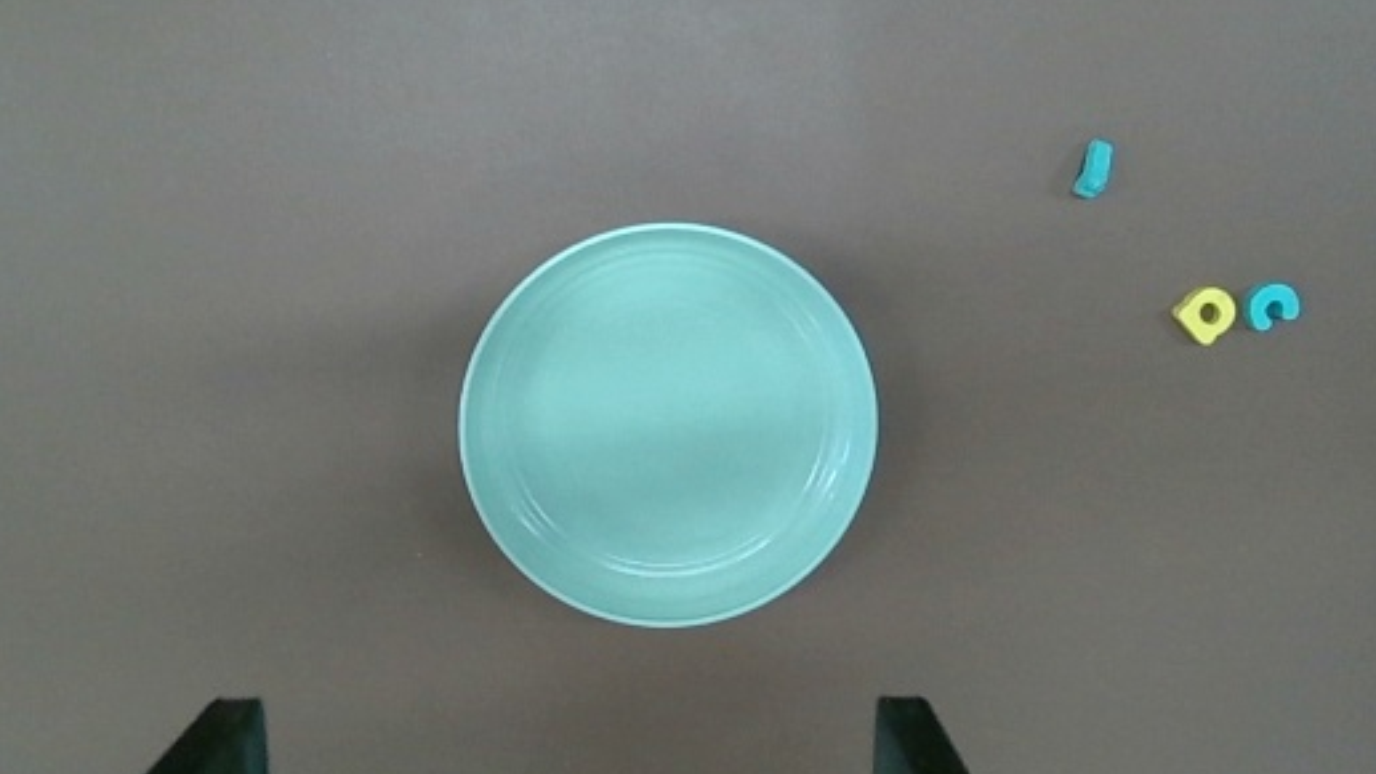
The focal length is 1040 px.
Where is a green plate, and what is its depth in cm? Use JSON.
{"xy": [669, 413], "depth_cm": 50.4}
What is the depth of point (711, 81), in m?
0.48
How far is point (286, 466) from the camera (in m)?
0.51
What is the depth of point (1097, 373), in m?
0.51
